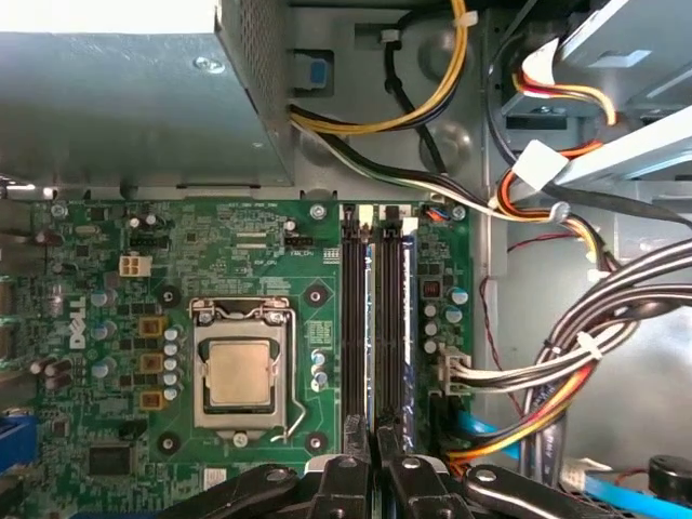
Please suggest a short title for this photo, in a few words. Gripper inside an open desktop computer
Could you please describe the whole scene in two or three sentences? The photo looks into an open desktop computer case, with a green motherboard at the lower left and a large grey metal box above it. Bundles of black, white, yellow, orange and red cables run down the right side of the case. At the bottom edge, a black gripper reaches in near the memory slots.
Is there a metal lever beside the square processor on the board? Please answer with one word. Yes
Along the viewing direction, how far away is the CPU socket located at column 239, row 373? approx. 21.3 centimetres
